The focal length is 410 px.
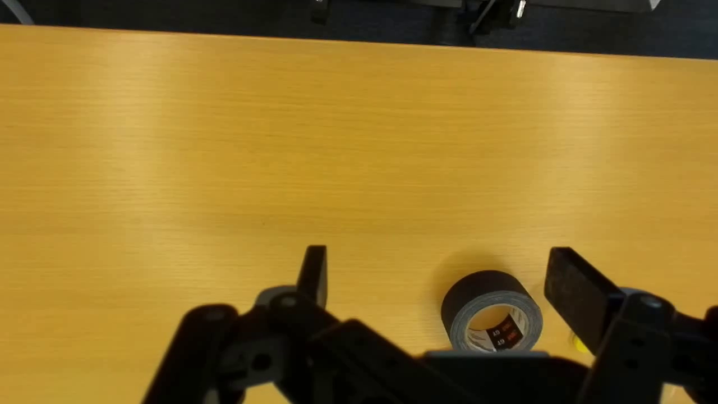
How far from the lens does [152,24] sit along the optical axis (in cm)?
125.3

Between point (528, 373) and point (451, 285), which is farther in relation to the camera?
point (451, 285)

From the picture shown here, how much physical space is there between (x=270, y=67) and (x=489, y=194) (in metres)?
0.29

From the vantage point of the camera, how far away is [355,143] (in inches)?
18.62

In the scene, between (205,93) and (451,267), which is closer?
(205,93)

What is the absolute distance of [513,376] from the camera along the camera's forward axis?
0.09m

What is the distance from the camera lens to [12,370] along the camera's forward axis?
572 mm

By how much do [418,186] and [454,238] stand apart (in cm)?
8.7

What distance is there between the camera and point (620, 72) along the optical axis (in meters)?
0.46

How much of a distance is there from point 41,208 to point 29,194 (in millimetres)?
20

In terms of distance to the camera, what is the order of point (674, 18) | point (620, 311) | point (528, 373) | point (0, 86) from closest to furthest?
1. point (528, 373)
2. point (620, 311)
3. point (0, 86)
4. point (674, 18)

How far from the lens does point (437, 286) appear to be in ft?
1.81

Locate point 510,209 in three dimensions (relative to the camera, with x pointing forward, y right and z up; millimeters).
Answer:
(513, 187, -5)

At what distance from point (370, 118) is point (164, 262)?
315 millimetres

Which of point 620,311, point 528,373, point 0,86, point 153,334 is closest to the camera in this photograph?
point 528,373

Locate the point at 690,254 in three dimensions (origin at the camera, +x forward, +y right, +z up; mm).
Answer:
(552, 442, -66)

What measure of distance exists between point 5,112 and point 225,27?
3.070ft

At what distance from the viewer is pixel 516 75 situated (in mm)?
452

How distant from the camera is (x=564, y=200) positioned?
512 millimetres

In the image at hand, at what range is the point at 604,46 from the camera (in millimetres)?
1340

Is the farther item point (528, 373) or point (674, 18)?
point (674, 18)

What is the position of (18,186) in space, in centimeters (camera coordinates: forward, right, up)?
(47.4, -39.4, 2.2)

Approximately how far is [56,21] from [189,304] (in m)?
1.20
